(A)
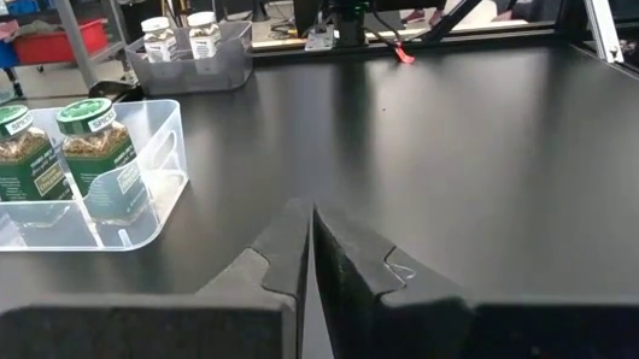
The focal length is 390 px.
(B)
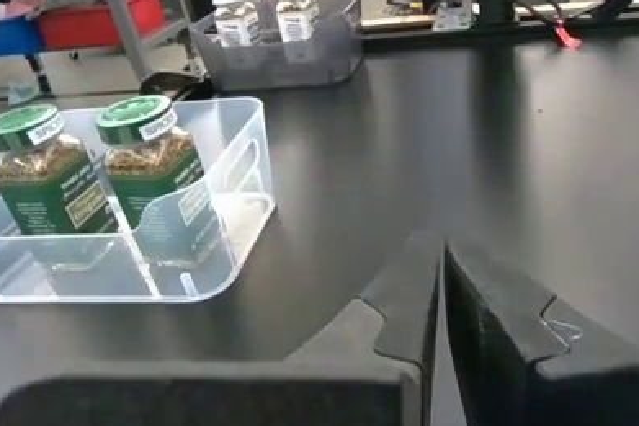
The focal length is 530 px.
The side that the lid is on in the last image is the left.
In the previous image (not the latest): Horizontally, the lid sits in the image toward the left.
